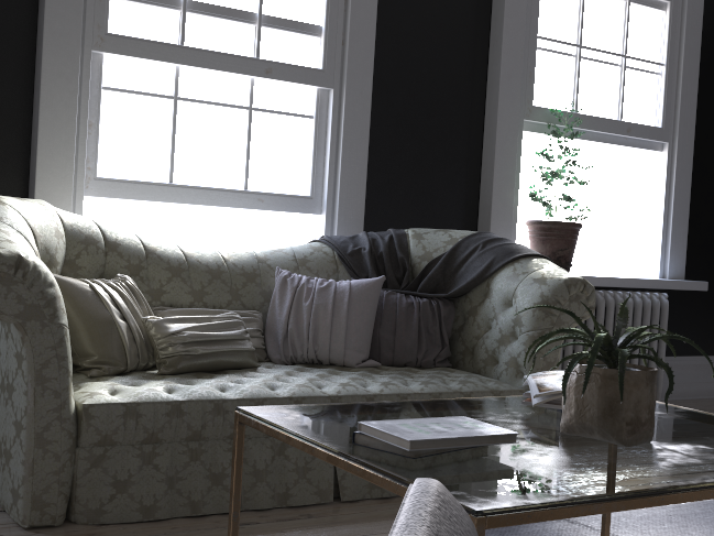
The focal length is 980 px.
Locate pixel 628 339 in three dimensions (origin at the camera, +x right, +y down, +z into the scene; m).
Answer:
(0.71, 0.19, 2.52)

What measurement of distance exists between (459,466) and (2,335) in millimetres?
2127

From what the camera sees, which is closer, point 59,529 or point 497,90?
point 59,529

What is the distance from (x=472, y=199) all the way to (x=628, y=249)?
1.78 meters

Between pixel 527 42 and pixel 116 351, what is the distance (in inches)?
142

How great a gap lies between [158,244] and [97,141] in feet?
2.45

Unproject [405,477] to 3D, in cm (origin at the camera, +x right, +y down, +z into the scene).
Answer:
(10, 43, 198)

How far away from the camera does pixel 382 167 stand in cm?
590

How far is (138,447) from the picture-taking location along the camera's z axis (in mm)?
3532

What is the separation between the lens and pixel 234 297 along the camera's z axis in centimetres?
469

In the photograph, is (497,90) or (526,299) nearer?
(526,299)

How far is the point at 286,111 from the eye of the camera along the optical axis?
5521 millimetres

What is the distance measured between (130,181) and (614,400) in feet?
10.9

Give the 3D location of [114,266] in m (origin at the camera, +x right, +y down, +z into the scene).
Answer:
(-1.07, 0.00, 4.38)

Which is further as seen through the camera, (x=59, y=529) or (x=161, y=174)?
(x=161, y=174)

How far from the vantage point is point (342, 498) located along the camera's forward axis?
388 centimetres

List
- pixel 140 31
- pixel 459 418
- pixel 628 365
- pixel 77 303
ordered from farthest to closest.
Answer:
pixel 140 31, pixel 77 303, pixel 628 365, pixel 459 418

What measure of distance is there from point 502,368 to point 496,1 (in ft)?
8.94

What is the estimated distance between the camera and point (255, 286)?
4767 millimetres

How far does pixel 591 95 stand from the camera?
6604 millimetres

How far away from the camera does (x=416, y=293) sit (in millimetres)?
4864

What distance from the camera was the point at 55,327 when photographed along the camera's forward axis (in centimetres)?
334

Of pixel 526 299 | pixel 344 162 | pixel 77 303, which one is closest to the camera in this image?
pixel 77 303
